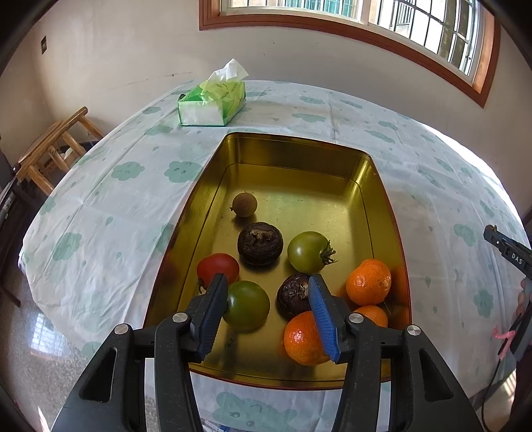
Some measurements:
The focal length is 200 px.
Operator: If the top orange at (368, 284) is towed to the left on screen, is it being pulled toward the red tomato at (216, 263)?
[1] no [2] yes
Robot: [2] yes
Operator: With x increasing rightward in the image, would sorting the list [the top orange at (368, 284), the small brown fruit at (244, 203)] by ascending x leave it unchanged?
[1] no [2] yes
Robot: [1] no
Operator: Of the green tomato at (248, 302) and the small brown fruit at (244, 203), is the green tomato at (248, 302) the one that isn't nearer the camera?
[1] yes [2] no
Robot: [2] no
